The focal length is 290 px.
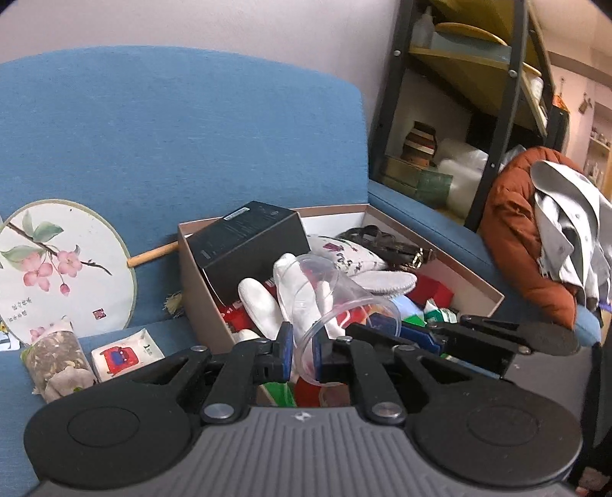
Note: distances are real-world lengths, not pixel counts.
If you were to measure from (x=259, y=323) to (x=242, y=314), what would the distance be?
18 millimetres

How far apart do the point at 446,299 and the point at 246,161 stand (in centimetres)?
30.5

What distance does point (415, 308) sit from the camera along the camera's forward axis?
290 millimetres

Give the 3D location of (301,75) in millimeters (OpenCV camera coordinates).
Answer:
(1, -283, 371)

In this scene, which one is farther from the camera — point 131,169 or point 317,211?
point 317,211

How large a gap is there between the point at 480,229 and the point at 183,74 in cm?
49.5

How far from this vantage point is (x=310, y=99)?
38.4cm

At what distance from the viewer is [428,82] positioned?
60.0cm

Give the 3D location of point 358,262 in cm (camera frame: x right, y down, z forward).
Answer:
(6.0, 0.3, 29.6)

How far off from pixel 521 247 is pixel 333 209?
0.912 feet

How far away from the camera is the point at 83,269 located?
0.247 meters

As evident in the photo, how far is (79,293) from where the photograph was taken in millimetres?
250

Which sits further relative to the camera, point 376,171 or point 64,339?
point 376,171

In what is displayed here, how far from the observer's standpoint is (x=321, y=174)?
1.377 ft

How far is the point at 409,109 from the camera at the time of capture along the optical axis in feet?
1.986

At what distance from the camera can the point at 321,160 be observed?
41.5 centimetres

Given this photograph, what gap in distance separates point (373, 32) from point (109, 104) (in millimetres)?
533

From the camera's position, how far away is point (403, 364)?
8.3cm

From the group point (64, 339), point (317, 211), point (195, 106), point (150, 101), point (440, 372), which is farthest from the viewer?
point (317, 211)

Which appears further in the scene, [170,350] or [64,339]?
[170,350]

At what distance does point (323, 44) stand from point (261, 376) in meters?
0.550

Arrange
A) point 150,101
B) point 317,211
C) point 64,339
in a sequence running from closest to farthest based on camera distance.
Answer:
point 64,339 → point 150,101 → point 317,211

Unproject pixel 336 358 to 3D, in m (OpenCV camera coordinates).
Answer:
(0.013, 0.036, 0.099)
